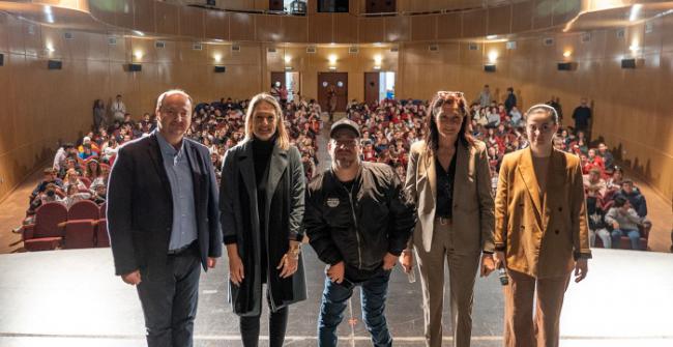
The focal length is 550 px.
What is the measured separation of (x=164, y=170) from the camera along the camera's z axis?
2686mm

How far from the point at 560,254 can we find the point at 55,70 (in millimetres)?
15110

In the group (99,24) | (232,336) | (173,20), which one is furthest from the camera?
(173,20)

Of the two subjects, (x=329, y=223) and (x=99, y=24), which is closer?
(x=329, y=223)

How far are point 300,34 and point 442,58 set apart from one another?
5.58 m

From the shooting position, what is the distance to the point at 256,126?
276cm

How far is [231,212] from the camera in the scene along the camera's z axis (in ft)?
9.08

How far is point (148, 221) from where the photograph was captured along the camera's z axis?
104 inches

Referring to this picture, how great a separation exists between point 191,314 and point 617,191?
23.4 ft

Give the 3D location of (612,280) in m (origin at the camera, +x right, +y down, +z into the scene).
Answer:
(2.40, 0.93, 4.80)

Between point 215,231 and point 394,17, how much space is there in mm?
19005

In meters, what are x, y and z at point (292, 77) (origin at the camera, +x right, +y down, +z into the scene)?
(-1.86, -4.08, 23.42)

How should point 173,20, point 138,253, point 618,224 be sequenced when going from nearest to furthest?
point 138,253
point 618,224
point 173,20

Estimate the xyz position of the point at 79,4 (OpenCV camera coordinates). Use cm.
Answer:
(-536, -351, 1152)

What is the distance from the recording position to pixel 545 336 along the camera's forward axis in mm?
2900

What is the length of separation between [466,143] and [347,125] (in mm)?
669

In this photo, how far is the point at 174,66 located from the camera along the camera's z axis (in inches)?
815

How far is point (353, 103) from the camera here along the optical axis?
66.4 ft

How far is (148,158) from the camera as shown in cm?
266

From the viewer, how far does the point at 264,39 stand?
67.6ft

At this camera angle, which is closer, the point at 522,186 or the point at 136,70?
the point at 522,186

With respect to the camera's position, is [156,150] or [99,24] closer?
[156,150]

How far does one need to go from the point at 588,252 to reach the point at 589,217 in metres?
5.40
